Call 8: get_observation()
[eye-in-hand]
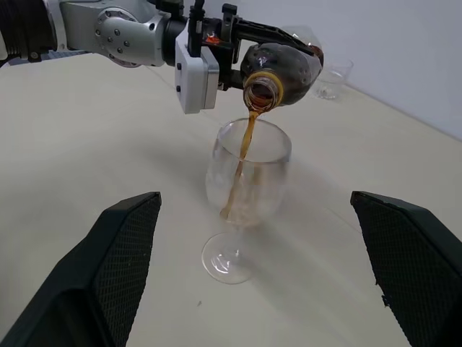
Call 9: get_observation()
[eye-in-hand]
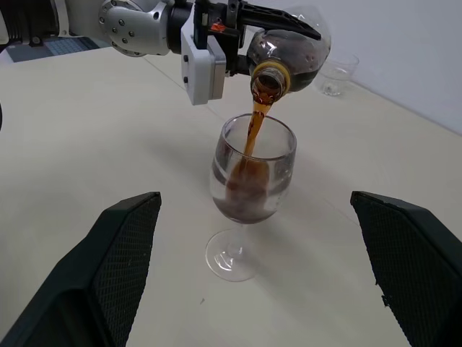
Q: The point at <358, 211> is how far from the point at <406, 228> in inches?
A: 1.0 inches
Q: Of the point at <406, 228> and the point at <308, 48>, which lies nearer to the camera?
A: the point at <406, 228>
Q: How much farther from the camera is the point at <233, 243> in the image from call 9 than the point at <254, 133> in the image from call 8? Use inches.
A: 4.3 inches
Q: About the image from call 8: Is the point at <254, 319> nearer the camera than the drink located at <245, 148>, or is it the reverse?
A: the drink located at <245, 148>
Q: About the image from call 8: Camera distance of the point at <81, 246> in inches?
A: 2.6 inches
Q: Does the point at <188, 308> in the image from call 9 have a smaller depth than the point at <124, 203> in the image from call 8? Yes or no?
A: no
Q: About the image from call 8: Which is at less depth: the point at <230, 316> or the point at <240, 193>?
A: the point at <240, 193>
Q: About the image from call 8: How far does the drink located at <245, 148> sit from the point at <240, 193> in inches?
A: 1.5 inches
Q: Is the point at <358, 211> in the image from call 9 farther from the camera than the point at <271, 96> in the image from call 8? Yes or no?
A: no
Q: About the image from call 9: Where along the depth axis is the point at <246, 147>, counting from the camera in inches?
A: 9.5 inches
